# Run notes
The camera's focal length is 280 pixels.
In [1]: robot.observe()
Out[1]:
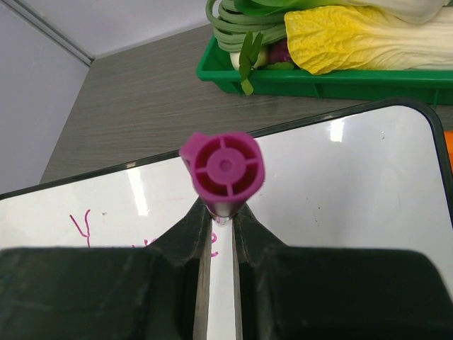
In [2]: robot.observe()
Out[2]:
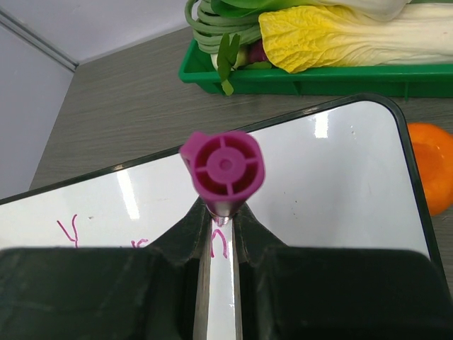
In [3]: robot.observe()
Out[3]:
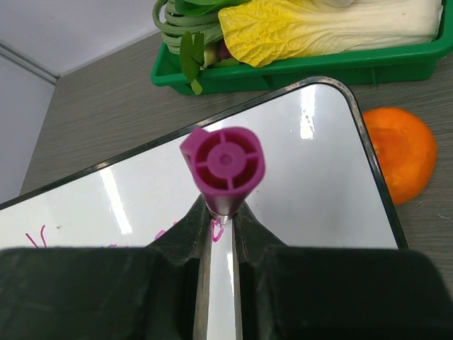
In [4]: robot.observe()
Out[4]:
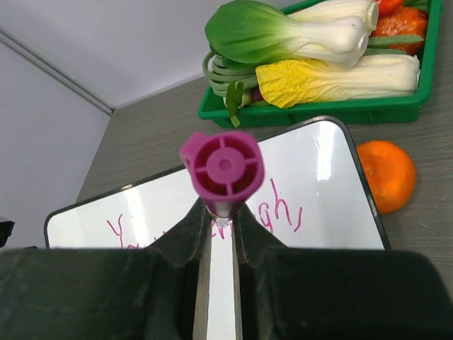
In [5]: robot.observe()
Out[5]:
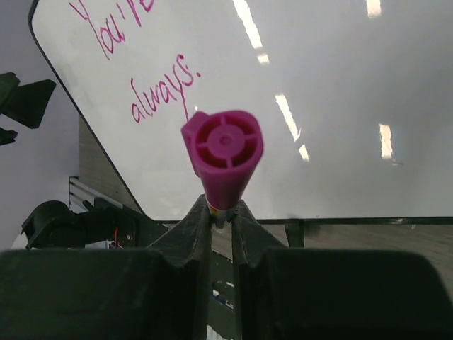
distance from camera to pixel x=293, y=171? 21.0 cm
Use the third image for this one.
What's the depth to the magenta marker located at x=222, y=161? 6.1 cm
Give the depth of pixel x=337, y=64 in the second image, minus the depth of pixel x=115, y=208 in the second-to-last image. -6.2 cm
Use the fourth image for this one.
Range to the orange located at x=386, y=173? 30.0 cm
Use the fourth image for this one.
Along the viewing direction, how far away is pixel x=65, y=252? 3.4 cm
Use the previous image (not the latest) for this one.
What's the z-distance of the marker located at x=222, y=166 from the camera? 5.9 cm
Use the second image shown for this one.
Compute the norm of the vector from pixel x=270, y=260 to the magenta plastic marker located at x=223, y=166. 2.7 cm
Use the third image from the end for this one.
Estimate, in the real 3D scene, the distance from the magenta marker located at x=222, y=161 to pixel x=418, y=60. 26.0 cm
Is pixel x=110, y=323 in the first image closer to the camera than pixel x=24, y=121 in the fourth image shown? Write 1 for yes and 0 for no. 1
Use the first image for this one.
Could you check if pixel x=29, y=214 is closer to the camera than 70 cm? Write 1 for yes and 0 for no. 1
